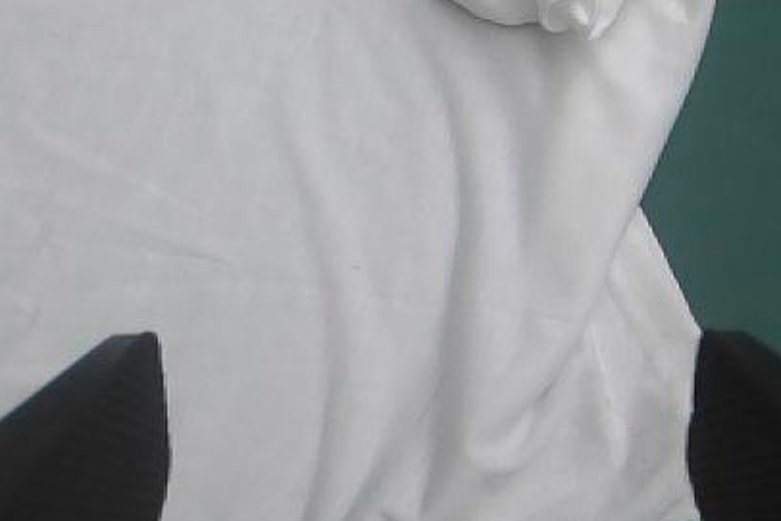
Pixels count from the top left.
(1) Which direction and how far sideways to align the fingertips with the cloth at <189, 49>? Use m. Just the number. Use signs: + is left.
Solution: +0.105
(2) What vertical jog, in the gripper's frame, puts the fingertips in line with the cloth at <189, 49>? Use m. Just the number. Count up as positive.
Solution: -0.039
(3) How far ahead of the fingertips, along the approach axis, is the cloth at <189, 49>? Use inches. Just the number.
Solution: 12.8
